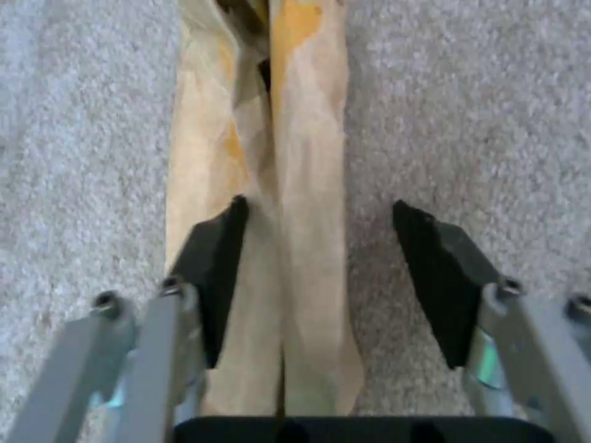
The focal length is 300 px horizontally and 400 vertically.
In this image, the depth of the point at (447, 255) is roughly 0.089 m.
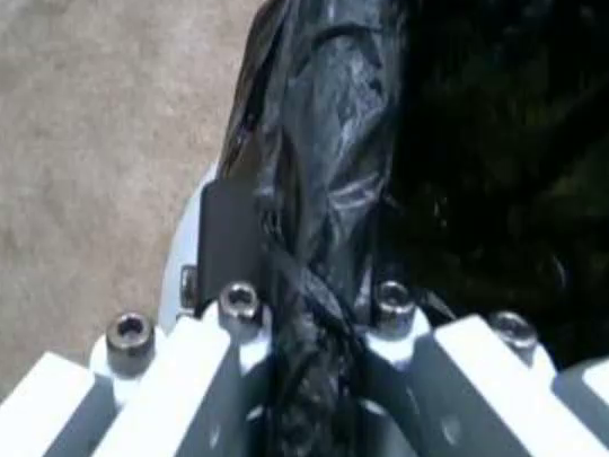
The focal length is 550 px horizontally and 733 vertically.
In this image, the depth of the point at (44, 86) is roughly 0.626 m.
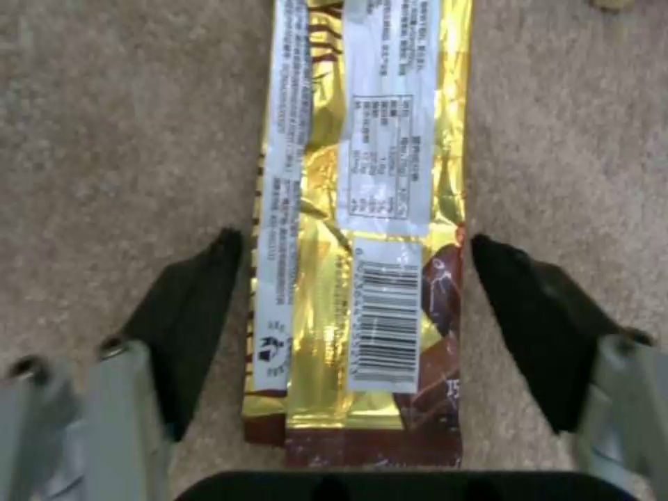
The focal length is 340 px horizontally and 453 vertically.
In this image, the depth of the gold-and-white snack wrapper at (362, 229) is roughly 0.118 m.
